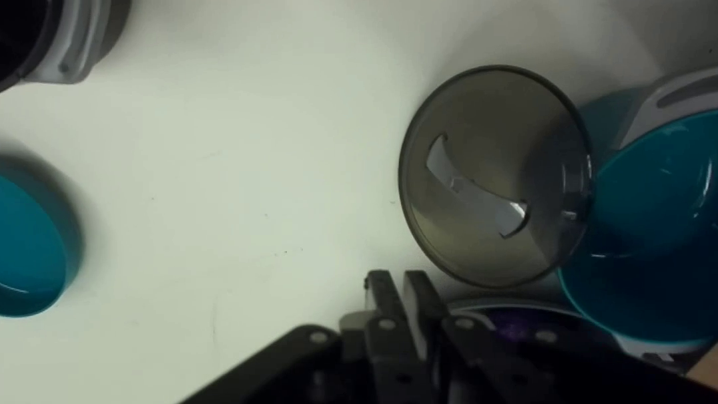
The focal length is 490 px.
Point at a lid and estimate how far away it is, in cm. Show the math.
Position in the image: (494, 167)
Edges: (495, 66), (495, 287)
Size in the image = 287 - 66 = 221 px
Physical size: about 10.1 cm
Depth = focal length * physical size / size in the image = 490 * 10.1 / 221 = 22.4 cm
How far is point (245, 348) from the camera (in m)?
0.383
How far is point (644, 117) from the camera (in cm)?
19.0
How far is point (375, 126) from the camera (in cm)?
28.7
